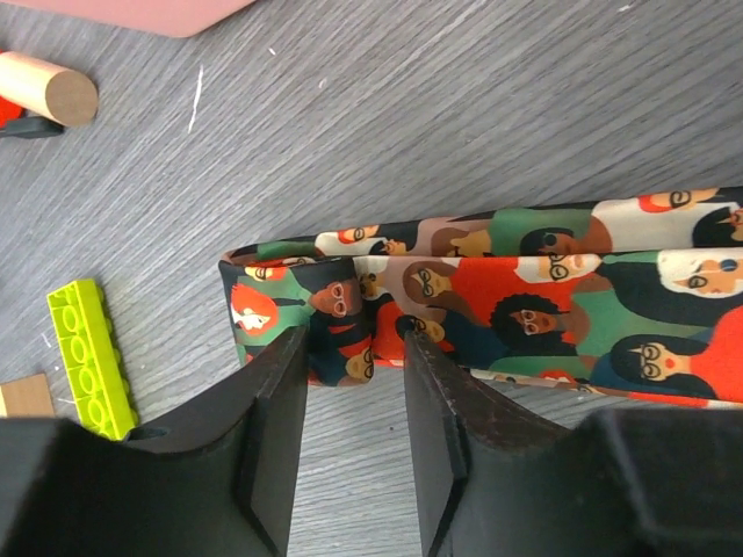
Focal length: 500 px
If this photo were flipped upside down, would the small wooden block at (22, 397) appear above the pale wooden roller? yes
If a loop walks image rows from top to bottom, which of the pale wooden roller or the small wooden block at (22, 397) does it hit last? the small wooden block
